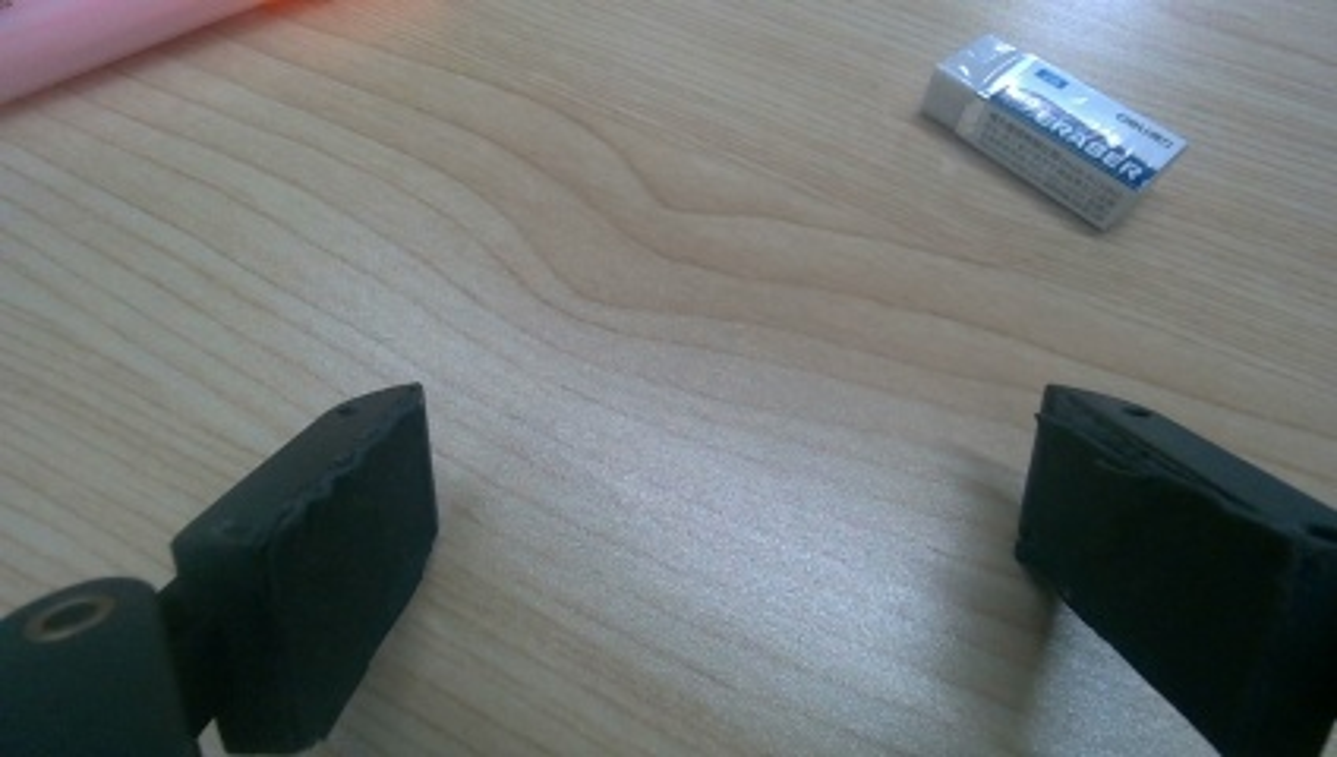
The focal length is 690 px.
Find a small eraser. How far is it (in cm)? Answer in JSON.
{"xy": [1070, 137], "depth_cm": 12.1}
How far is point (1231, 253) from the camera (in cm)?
12.3
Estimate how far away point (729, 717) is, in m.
0.09
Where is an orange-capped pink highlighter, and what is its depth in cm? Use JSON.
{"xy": [61, 36], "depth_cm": 13.7}
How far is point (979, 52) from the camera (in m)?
0.13
